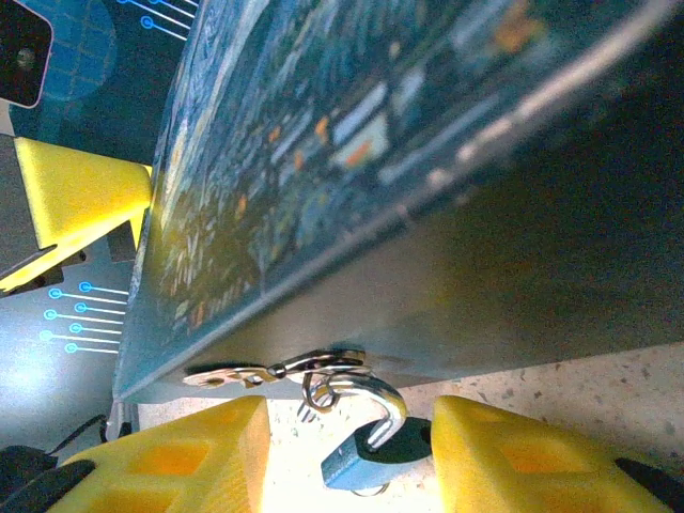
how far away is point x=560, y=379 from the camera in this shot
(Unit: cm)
8.8 cm
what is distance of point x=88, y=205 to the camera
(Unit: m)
0.138 m
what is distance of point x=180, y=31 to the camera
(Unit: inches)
26.0 in
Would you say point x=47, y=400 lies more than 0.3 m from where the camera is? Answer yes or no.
yes
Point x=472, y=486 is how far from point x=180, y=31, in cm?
77.2 cm
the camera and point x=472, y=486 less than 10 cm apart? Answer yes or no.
yes
